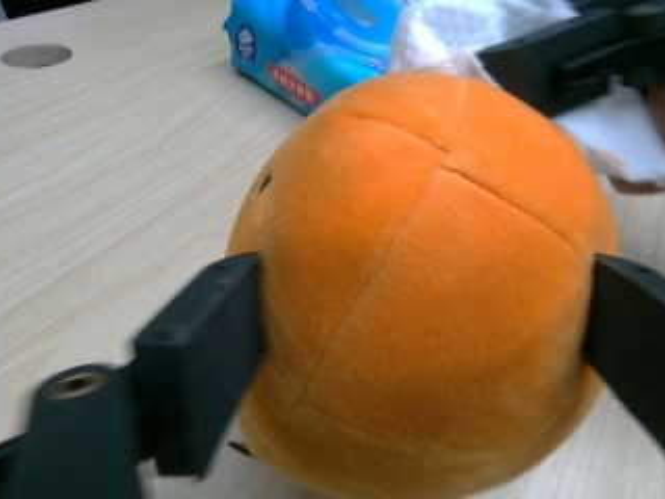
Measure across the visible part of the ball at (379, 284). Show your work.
Actual span ≈ 6.3 cm
Opposite edges: (264, 284), (589, 284)
Span in pixels = 589 − 264 = 325 px
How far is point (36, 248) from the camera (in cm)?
22.1
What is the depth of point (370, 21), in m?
0.325
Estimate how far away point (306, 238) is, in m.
0.083
